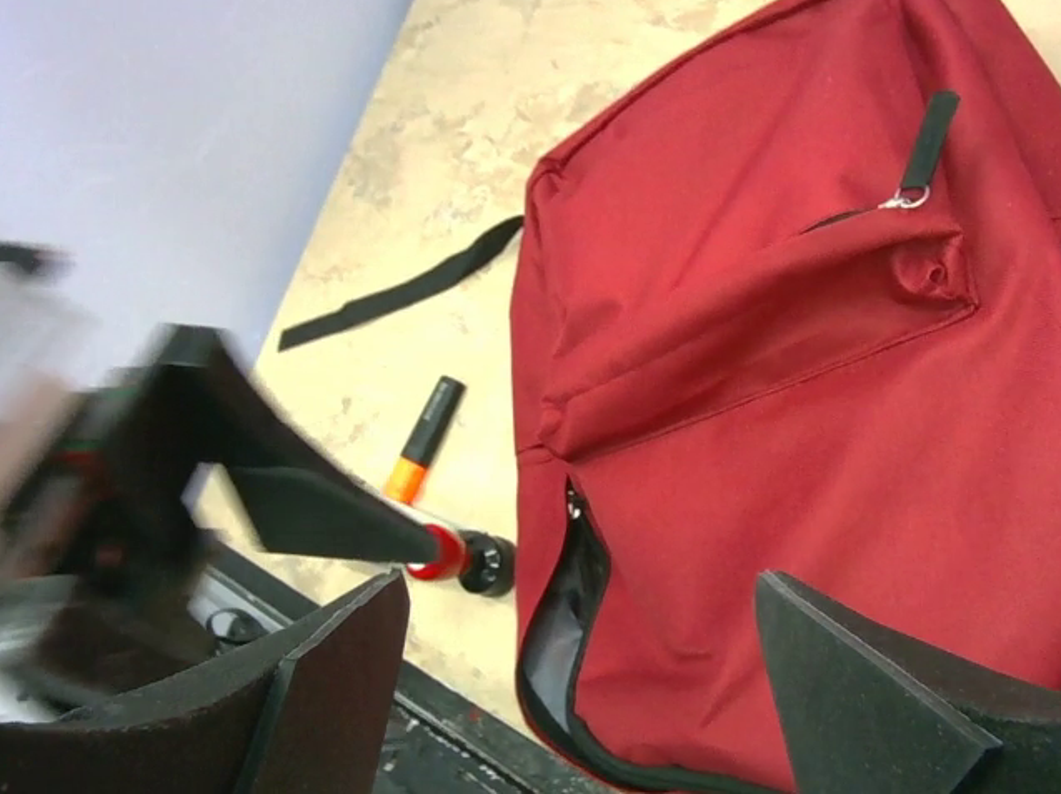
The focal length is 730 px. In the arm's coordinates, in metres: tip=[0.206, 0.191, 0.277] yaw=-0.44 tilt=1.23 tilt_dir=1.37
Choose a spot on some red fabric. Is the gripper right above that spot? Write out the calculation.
Red fabric: pixel (811, 406)
Where the gripper would land: (891, 663)
Offset right in the image: about 0.006 m (as if seen from straight overhead; perspective puts the point's pixel left of the landing spot)
Offset up in the image: about 0.101 m
Image right, in the arm's axes = (cos(yaw), sin(yaw)) = (cos(-0.44), sin(-0.44)) = (0.905, -0.426)
Image up, in the arm's axes = (-sin(yaw), cos(yaw)) = (0.426, 0.905)
Move = offset right * image right + offset up * image up = 0.006 * (0.905, -0.426) + 0.101 * (0.426, 0.905) = (0.048, 0.089) m
Goal = tip + move = (0.206, 0.191) + (0.048, 0.089) = (0.254, 0.280) m
Length of the move = sqrt(0.048^2 + 0.089^2) = 0.101 m
Lined up (within 0.02 m)? 0.101 >= 0.02, so no
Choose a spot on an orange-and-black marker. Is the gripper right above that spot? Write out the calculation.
Orange-and-black marker: pixel (425, 440)
Where the gripper would land: (891, 663)
Offset right in the image: about -0.316 m
Offset up in the image: about 0.182 m
Image right, in the arm's axes = (cos(yaw), sin(yaw)) = (cos(-0.44), sin(-0.44)) = (0.905, -0.426)
Image up, in the arm's axes = (-sin(yaw), cos(yaw)) = (0.426, 0.905)
Move = offset right * image right + offset up * image up = -0.316 * (0.905, -0.426) + 0.182 * (0.426, 0.905) = (-0.208, 0.299) m
Goal = tip + move = (0.206, 0.191) + (-0.208, 0.299) = (-0.002, 0.490) m
Length of the move = sqrt((-0.208)^2 + 0.299^2) = 0.364 m
Lined up (within 0.02 m)? 0.364 >= 0.02, so no
